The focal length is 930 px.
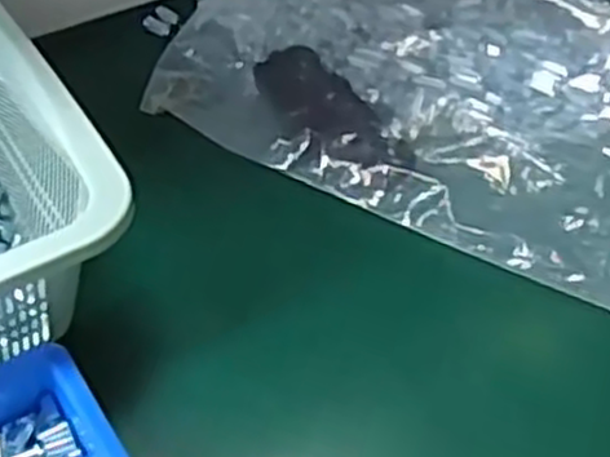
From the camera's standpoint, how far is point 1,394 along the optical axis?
50.5 cm

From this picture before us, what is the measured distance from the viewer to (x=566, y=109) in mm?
718

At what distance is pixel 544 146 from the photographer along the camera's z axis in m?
0.690

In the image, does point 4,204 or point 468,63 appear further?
point 468,63

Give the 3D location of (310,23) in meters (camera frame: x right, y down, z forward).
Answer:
(0.005, -0.170, 0.767)

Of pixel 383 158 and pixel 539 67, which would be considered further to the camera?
pixel 539 67

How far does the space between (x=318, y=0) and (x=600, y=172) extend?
0.905ft

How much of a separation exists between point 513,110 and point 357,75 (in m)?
0.122

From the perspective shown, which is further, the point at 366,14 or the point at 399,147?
the point at 366,14

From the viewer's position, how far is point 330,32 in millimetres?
757

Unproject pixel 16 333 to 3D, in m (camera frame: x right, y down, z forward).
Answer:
(-0.164, 0.060, 0.530)

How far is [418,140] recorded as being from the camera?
0.678 meters

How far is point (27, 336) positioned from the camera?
0.537m

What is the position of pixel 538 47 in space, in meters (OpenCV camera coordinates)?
(0.188, -0.147, 0.755)

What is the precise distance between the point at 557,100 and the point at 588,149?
6.0 centimetres

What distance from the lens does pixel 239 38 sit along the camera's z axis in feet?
2.483

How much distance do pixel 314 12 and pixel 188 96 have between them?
0.145 metres

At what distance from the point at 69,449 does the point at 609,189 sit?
39.8cm

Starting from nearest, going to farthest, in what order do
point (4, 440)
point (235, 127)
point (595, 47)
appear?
1. point (4, 440)
2. point (235, 127)
3. point (595, 47)

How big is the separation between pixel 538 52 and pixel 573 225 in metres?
0.183

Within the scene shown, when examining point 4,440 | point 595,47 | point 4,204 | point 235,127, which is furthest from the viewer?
point 595,47

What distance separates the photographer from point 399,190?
64.3 cm

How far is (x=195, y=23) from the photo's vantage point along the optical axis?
774 millimetres
